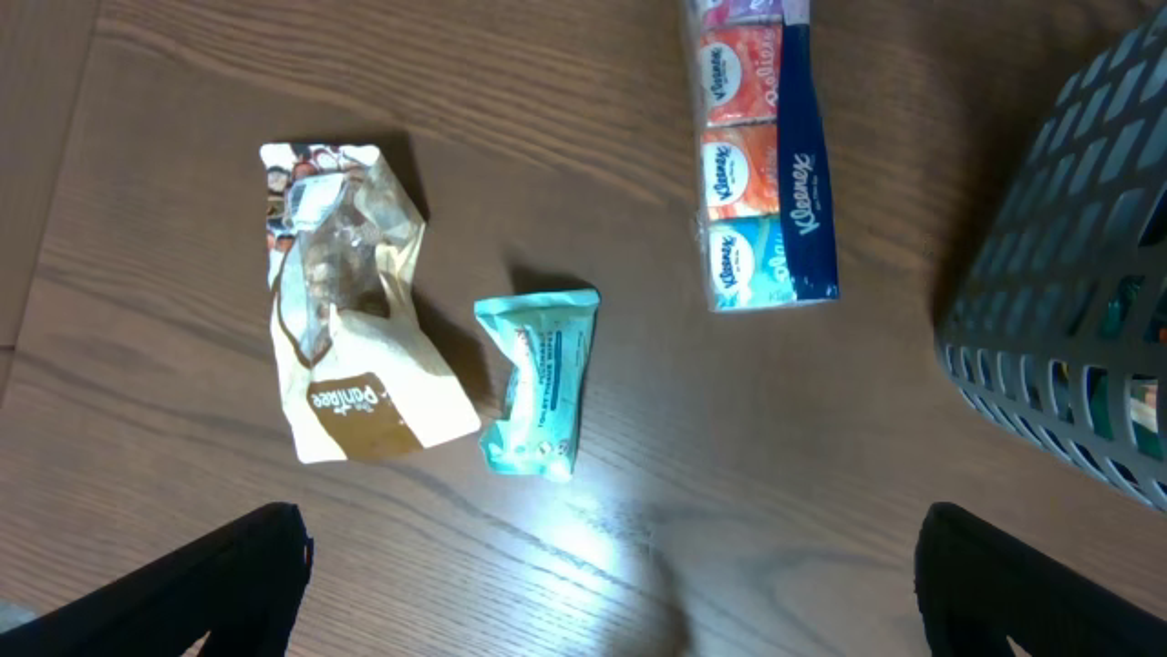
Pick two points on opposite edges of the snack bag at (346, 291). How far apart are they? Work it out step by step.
True size ≈ 22.6 cm
Endpoints: (305, 145), (393, 456)
Size in the image = √((393 − 305)² + (456 − 145)²) = 323 px
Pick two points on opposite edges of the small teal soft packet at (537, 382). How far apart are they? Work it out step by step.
True size ≈ 11.7 cm
Endpoints: (537, 294), (537, 473)
Size in the image = 473 − 294 = 179 px
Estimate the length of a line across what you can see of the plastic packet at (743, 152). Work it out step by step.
True size ≈ 7.1 cm
Endpoints: (699, 156), (825, 147)
Size in the image = √((825 − 699)² + (156 − 147)²) = 126 px
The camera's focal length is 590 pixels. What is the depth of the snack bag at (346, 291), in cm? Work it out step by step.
Distance from the camera = focal length × true size ÷ size in the image = 590 × 22.6 ÷ 323 = 41.3 cm
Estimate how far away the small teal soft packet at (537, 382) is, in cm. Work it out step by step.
Distance from the camera = focal length × true size ÷ size in the image = 590 × 11.7 ÷ 179 = 38.6 cm
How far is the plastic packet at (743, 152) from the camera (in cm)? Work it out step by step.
Distance from the camera = focal length × true size ÷ size in the image = 590 × 7.1 ÷ 126 = 33.2 cm
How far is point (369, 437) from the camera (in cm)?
40.3
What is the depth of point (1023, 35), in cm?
37.5
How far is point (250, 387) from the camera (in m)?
0.44
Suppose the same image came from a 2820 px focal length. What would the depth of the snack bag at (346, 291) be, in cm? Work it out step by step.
Distance from the camera = focal length × true size ÷ size in the image = 2820 × 22.6 ÷ 323 = 197.3 cm
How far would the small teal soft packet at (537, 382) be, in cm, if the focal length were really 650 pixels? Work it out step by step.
Distance from the camera = focal length × true size ÷ size in the image = 650 × 11.7 ÷ 179 = 42.5 cm
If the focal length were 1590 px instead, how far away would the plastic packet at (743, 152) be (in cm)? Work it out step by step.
Distance from the camera = focal length × true size ÷ size in the image = 1590 × 7.1 ÷ 126 = 89.6 cm
